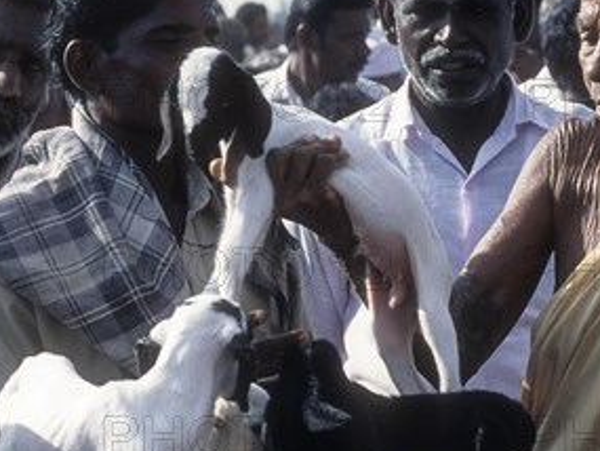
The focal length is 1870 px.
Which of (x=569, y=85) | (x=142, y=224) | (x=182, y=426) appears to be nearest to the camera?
(x=182, y=426)

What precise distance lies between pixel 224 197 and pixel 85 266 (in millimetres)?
257

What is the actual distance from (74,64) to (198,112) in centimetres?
48

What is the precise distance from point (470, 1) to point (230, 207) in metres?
1.19

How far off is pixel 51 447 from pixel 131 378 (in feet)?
1.12

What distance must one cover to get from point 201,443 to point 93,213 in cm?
55

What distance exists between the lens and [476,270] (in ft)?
10.5

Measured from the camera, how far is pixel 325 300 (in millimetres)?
3536

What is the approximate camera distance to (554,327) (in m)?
3.05

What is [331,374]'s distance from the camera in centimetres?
261

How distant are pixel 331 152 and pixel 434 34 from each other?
1.10 meters

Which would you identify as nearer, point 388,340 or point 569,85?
point 388,340

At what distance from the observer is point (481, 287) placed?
3189mm

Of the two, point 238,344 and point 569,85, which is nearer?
point 238,344

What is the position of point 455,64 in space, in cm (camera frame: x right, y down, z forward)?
(32, -33, 385)

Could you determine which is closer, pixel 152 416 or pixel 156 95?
pixel 152 416

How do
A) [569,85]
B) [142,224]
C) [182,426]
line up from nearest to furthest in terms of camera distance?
[182,426] < [142,224] < [569,85]

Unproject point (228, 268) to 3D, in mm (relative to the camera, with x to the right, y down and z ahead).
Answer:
(-105, 63, 2746)

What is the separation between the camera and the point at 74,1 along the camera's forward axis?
306cm

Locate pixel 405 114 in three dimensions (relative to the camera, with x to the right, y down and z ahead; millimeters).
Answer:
(229, -241, 4064)

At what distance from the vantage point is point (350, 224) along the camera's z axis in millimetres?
2874

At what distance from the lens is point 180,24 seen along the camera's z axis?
3.03m

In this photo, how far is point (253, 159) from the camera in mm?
2753
